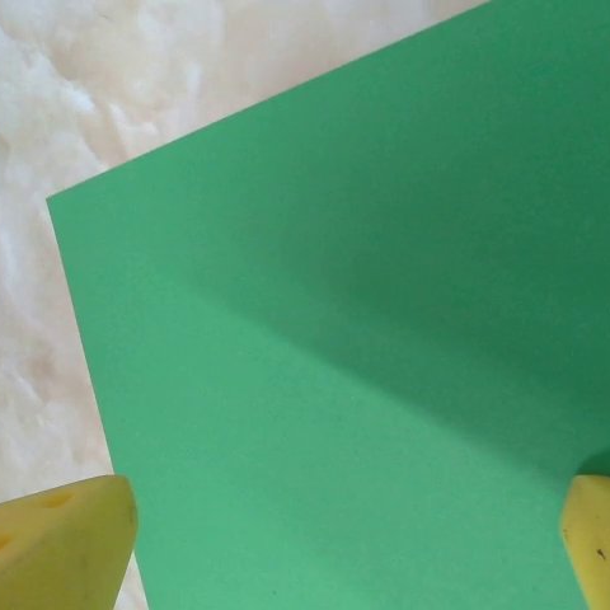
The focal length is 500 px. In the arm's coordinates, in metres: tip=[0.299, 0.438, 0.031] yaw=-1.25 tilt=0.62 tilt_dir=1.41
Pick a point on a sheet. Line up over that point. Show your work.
Sheet: pixel (388, 318)
Spot straight below the gripper: (401, 456)
Error right in the picture: about -0.004 m
Error up in the picture: about 0.031 m
Picture right, in the arm's axes = (cos(yaw), sin(yaw)) = (cos(-1.25), sin(-1.25)) = (0.315, -0.949)
Picture up, in the arm's axes = (-sin(yaw), cos(yaw)) = (0.949, 0.315)
Move = error right * picture right + error up * picture up = -0.004 * (0.315, -0.949) + 0.031 * (0.949, 0.315) = (0.028, 0.014) m
New position = tip + move = (0.299, 0.438) + (0.028, 0.014) = (0.327, 0.452) m
Length of the move = sqrt(0.028^2 + 0.014^2) = 0.031 m
Lined up before moving (within 0.02 m)? 0.031 >= 0.02, so no
